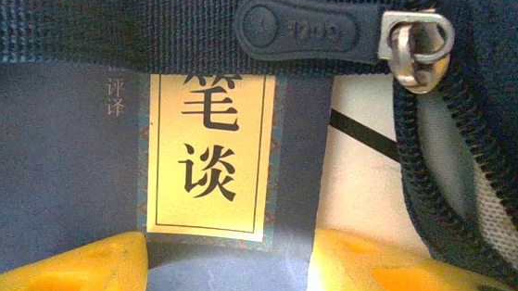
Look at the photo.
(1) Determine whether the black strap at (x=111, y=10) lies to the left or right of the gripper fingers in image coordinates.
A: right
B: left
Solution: B
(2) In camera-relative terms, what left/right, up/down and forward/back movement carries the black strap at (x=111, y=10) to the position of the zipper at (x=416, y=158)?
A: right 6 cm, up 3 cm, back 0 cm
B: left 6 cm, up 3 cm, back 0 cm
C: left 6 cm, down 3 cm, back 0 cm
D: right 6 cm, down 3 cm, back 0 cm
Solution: D
